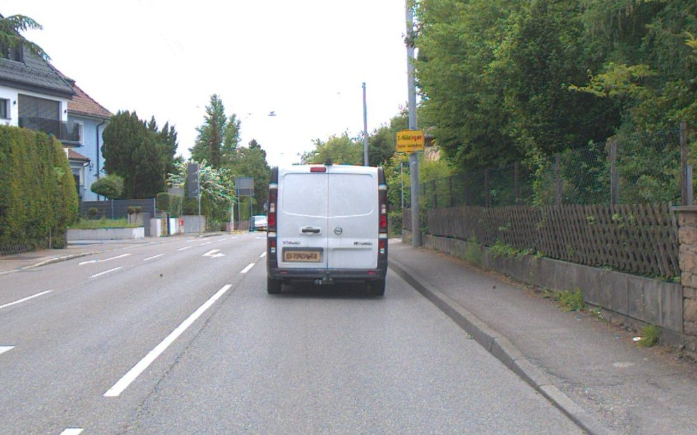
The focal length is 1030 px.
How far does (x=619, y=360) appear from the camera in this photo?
8.93 m

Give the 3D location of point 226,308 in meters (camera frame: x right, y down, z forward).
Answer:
(-1.64, 1.16, 13.83)

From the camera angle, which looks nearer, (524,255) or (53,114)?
(524,255)

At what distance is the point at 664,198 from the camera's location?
412 inches

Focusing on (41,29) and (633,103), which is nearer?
(633,103)

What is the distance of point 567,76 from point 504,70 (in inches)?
38.5

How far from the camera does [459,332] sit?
11.6 meters

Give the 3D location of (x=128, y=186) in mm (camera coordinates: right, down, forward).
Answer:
(-13824, -1898, 64333)

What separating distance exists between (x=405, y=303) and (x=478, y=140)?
749 cm

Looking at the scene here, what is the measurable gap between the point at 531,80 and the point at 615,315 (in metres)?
5.14

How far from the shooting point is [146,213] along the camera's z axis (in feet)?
188

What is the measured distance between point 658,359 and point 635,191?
13.1ft

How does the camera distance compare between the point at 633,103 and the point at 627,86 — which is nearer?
the point at 627,86

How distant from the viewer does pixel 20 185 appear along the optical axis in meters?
30.2

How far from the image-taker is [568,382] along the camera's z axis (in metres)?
8.28

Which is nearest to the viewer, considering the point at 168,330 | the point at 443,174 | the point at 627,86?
the point at 168,330

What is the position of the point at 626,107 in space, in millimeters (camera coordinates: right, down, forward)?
(3820, -1442, 14115)

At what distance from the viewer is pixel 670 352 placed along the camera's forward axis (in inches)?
361

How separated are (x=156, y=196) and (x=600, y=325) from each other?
5630 cm

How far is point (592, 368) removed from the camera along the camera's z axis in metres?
8.71

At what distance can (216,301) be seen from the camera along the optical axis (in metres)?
14.8

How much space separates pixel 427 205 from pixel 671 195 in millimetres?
18058

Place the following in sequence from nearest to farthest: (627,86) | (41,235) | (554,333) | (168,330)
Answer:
(554,333) → (168,330) → (627,86) → (41,235)
